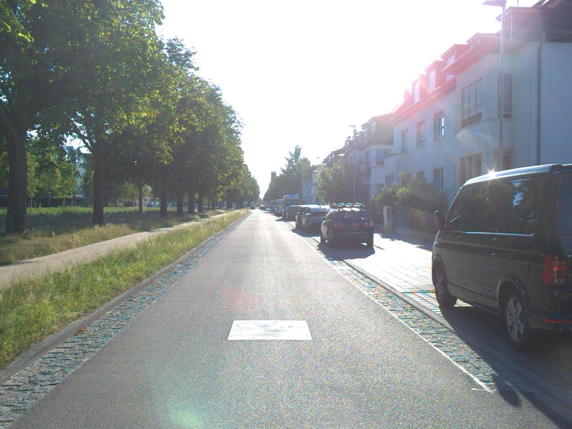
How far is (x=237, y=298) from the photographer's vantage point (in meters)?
10.1

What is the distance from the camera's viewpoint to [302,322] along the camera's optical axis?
8.04 m

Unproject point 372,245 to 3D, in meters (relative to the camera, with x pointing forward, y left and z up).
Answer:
(23.26, -3.42, -1.15)

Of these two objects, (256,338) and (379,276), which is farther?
(379,276)

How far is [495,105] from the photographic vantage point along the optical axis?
23.5 m

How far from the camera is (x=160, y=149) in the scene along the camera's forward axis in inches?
1313

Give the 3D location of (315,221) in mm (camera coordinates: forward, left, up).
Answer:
(34218, -1696, -390)

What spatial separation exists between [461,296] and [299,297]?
2715 millimetres

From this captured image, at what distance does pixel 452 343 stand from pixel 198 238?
1775cm

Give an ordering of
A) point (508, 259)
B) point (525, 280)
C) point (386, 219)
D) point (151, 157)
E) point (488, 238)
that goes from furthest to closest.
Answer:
point (151, 157), point (386, 219), point (488, 238), point (508, 259), point (525, 280)

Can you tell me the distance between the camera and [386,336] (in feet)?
23.8

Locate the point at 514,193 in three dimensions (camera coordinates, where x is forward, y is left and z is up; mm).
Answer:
(6880, -2648, 234)

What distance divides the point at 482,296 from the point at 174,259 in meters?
10.5

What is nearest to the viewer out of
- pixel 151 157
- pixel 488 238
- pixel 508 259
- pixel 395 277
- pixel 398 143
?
pixel 508 259

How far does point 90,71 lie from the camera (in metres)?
16.8

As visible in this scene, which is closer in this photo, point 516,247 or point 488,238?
point 516,247

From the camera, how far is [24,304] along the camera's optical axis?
338 inches

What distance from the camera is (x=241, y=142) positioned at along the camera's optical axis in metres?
59.9

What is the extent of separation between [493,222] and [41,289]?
7100mm

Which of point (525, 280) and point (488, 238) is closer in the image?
point (525, 280)

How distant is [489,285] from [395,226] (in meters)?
24.2

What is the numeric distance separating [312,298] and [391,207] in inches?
851

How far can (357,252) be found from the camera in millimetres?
20342
